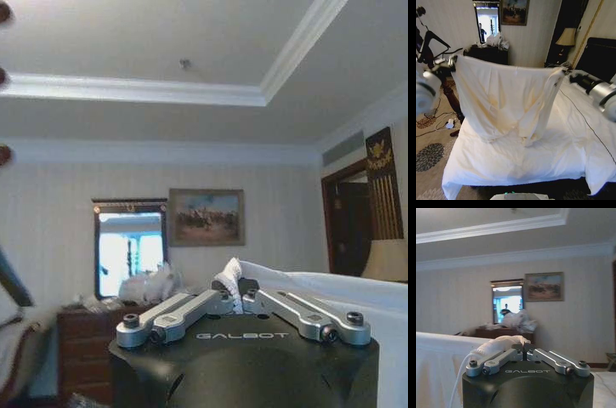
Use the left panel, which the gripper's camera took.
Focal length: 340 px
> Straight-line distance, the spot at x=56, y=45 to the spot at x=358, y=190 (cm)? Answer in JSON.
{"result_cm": 304.4}
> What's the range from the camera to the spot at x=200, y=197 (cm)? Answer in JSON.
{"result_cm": 362.5}
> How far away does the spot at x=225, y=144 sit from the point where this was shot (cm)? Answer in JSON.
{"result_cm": 378.3}
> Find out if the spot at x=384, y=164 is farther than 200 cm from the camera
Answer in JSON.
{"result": true}
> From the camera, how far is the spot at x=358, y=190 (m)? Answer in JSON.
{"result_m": 3.516}
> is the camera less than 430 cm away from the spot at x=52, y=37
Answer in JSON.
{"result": true}
